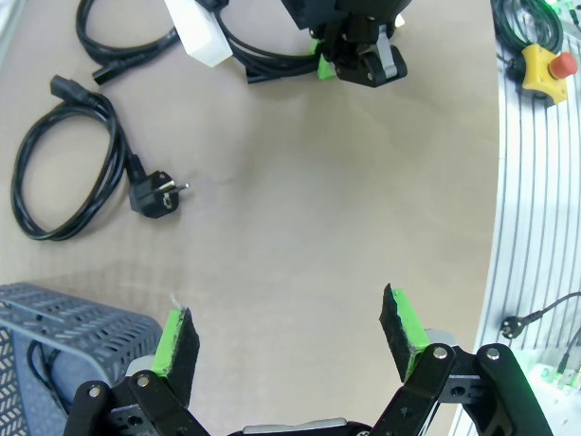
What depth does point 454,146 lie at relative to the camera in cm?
29.9

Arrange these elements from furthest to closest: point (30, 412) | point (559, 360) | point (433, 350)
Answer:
point (559, 360), point (30, 412), point (433, 350)

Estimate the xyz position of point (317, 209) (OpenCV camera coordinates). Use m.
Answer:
(0.024, -0.007, 0.297)

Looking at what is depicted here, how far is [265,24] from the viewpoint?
29.9 centimetres

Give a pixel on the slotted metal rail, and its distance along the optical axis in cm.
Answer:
[544,227], 44.2 cm

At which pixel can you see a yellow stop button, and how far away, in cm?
(536, 66), 39.1 cm

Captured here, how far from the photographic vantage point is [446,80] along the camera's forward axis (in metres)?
0.300

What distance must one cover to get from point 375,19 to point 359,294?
0.221 m

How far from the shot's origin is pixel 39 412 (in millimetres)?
293

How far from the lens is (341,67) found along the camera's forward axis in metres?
0.218

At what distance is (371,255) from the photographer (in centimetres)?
29.7

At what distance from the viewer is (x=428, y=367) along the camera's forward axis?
0.276 ft

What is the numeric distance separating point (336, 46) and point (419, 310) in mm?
235

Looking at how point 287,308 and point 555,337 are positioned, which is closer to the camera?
point 287,308

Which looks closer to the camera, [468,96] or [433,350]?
[433,350]

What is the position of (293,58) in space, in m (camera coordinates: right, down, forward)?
(0.002, -0.141, 0.282)

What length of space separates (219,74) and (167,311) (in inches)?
8.88

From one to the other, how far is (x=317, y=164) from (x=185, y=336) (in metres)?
0.211

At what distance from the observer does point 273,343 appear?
0.296m
